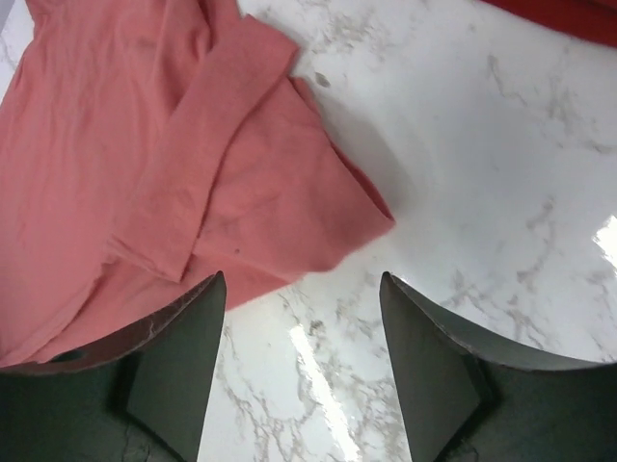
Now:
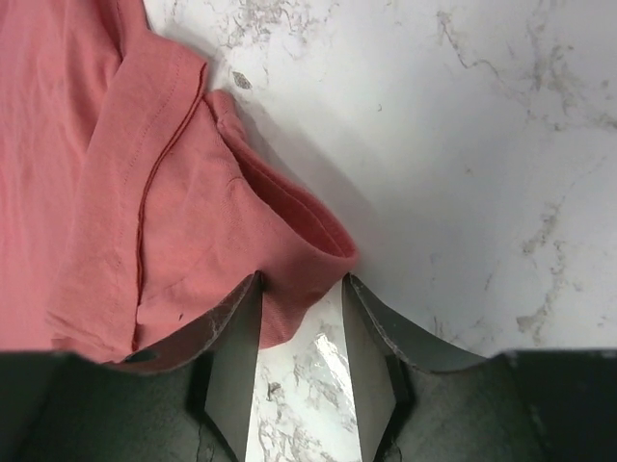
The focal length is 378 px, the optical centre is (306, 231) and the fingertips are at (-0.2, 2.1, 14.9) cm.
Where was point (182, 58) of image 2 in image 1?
[278, 42]
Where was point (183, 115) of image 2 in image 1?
[269, 86]
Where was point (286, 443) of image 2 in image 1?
[321, 368]
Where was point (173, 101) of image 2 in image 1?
[263, 74]
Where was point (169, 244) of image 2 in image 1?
[239, 189]
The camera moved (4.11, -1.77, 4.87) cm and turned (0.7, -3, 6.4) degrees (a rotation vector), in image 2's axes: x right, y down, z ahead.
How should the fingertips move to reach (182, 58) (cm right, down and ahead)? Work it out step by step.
Same point in image 1: (278, 42)
Lens distortion: small
With the camera's turn undone = (278, 42) rotated by (-0.7, 3, -6.4) degrees = (277, 52)
Disparity in x = 277 − 182 = 95 px
Pixels from centre = 277 − 306 = -29 px
Depth = (focal length × move right − pixels from centre × move ahead) ÷ disparity = (378 × 4.11 − (-29) × 4.87) ÷ 95 = (1553.58 − (-141.23)) ÷ 95 = 1694.81 ÷ 95 = 17.8 cm
Right of the camera ≈ -5.9 cm
Down from the camera ≈ -8.3 cm
Offset = (right, down, depth) − fingertips = (-5.9, -8.3, 17.8) − (-0.2, 2.1, 14.9) = (-5.7, -10.4, 2.9) cm
Between the fingers? no
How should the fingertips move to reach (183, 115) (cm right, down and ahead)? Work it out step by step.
Same point in image 1: (269, 86)
Lens distortion: small
With the camera's turn undone = (269, 86) rotated by (-0.7, 3, -6.4) degrees = (273, 96)
Disparity in x = 273 − 183 = 90 px
Pixels from centre = 273 − 306 = -33 px
Depth = (focal length × move right − pixels from centre × move ahead) ÷ disparity = (378 × 4.11 − (-33) × 4.87) ÷ 90 = (1553.58 − (-160.71)) ÷ 90 = 1714.29 ÷ 90 = 19.0 cm
Right of the camera = (x − centre x) × depth ÷ focal length = (183 − 306) × 19.0 ÷ 378 = -6.2 cm
Down from the camera = (y − centre y) × depth ÷ focal length = (115 − 231) × 19.0 ÷ 378 = -5.8 cm
Offset = (right, down, depth) − fingertips = (-6.2, -5.8, 19.0) − (-0.2, 2.1, 14.9) = (-6.0, -7.9, 4.1) cm
Between the fingers? no
